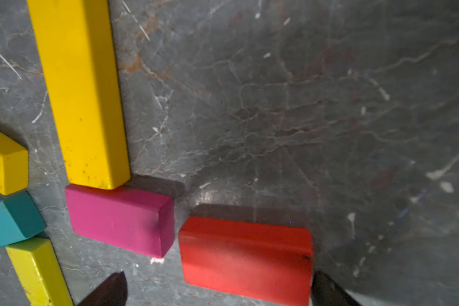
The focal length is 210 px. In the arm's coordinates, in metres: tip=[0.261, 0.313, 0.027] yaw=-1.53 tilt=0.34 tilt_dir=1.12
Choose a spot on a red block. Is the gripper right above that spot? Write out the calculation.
Red block: pixel (245, 260)
Where the gripper would land: (227, 279)
Gap right in the image: about 0.008 m
Gap up in the image: about 0.013 m
Image right, in the arm's axes = (cos(yaw), sin(yaw)) = (cos(-1.53), sin(-1.53)) = (0.041, -0.999)
Image up, in the arm's axes = (-sin(yaw), cos(yaw)) = (0.999, 0.041)
Move = gap right * image right + gap up * image up = 0.008 * (0.041, -0.999) + 0.013 * (0.999, 0.041) = (0.013, -0.007) m
Target = tip + move = (0.261, 0.313) + (0.013, -0.007) = (0.274, 0.306) m
Distance to move = sqrt(0.013^2 + (-0.007)^2) = 0.015 m
Lined up (within 0.02 m)? 0.015 < 0.02, so yes
